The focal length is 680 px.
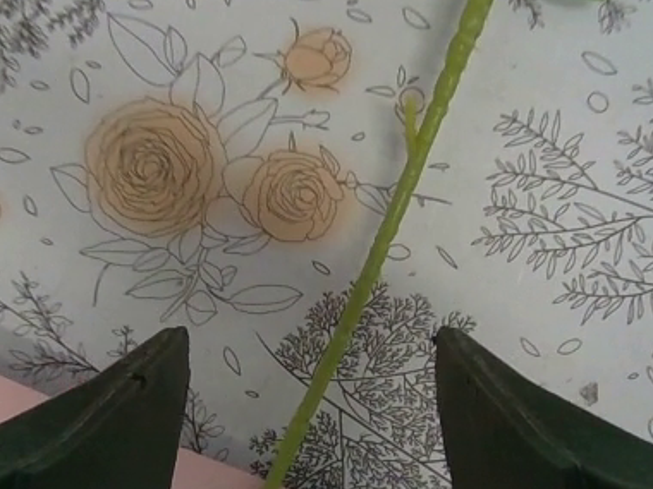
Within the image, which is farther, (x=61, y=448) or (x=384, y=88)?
(x=384, y=88)

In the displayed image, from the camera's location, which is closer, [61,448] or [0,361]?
[61,448]

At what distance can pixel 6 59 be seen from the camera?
0.188m

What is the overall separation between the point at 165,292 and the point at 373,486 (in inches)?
3.30

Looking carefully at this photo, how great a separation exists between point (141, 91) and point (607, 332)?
153 millimetres

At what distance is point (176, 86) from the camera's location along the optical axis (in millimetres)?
191

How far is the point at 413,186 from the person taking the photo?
0.183 m

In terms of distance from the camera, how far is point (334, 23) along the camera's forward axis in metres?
0.194

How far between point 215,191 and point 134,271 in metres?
0.033

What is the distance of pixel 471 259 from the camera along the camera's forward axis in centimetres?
19.9

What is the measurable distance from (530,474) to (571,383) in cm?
12.9

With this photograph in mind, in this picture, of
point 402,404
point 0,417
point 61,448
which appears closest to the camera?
point 61,448

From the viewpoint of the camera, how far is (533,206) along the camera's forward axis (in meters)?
0.199

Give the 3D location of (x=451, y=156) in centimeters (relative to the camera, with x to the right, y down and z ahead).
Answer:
(3.6, -2.5, 19.7)

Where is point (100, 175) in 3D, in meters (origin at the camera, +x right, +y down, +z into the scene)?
(-0.064, -0.019, 0.191)

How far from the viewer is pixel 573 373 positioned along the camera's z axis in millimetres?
202

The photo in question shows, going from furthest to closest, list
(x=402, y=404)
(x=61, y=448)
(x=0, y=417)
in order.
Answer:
(x=402, y=404) → (x=0, y=417) → (x=61, y=448)

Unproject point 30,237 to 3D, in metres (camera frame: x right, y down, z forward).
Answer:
(-0.084, -0.002, 0.190)

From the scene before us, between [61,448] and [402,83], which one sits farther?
[402,83]

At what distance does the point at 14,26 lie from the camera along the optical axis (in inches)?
7.39

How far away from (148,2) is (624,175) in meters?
0.147

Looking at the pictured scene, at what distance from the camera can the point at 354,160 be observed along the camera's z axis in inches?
7.69

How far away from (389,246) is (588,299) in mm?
66
